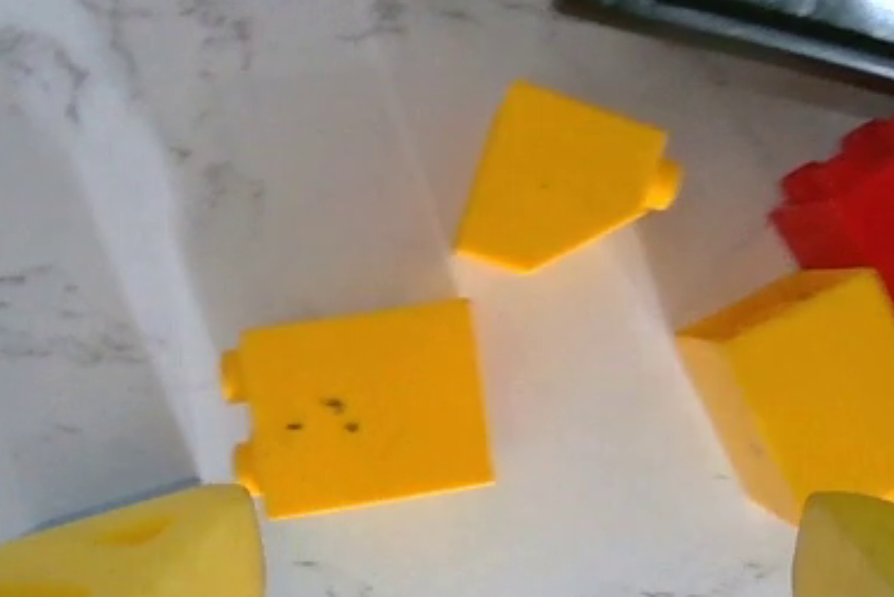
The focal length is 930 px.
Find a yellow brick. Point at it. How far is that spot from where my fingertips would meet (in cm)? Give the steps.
Where the fingertips would meet: at (529, 539), depth ≈ 9.5 cm
Yellow brick: at (369, 414), depth ≈ 15.3 cm
Forward = object depth − fingertip depth = 15.3 − 9.5 = 5.8 cm
Right of the fingertips ≈ -2.6 cm
Down from the fingertips ≈ -0.3 cm
Total distance = √(forward² + right² + down²) = √(5.8² + (-2.6)² + (-0.3)²) = 6.4 cm
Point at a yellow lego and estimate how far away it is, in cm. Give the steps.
Location: (574, 171)
Opposite edges: (481, 163), (637, 217)
Apparent size = √((637 − 481)² + (217 − 163)²) = 165 px
Real size ≈ 2.8 cm
Depth = focal length × real size / apparent size = 930 × 2.8 / 165 = 15.8 cm
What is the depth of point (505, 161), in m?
0.16
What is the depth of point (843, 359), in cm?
16.3
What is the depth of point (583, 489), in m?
0.19
